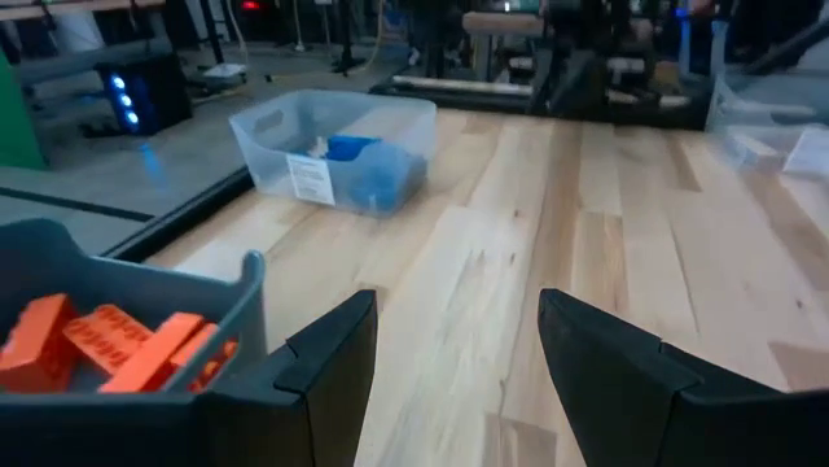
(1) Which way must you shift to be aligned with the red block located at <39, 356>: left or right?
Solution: left
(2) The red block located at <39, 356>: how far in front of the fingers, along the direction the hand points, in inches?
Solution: 4.1in
